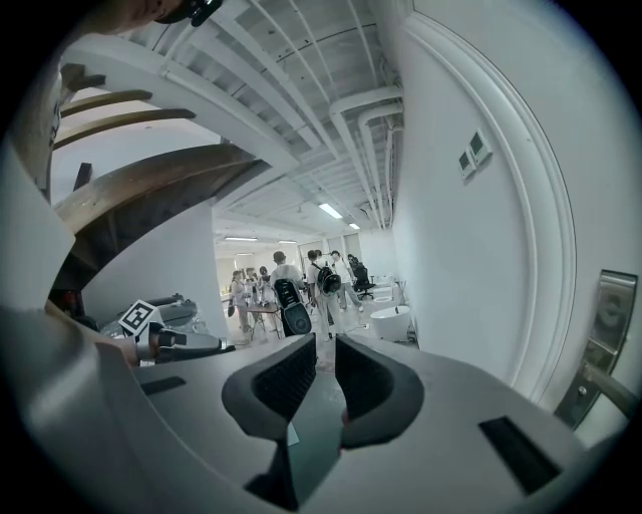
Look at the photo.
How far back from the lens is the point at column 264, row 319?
3595 millimetres
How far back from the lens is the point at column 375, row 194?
2557 millimetres
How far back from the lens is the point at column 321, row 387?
1298 millimetres
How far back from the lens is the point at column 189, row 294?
1637 millimetres
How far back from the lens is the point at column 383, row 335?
2350 millimetres
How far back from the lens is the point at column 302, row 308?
1958 millimetres
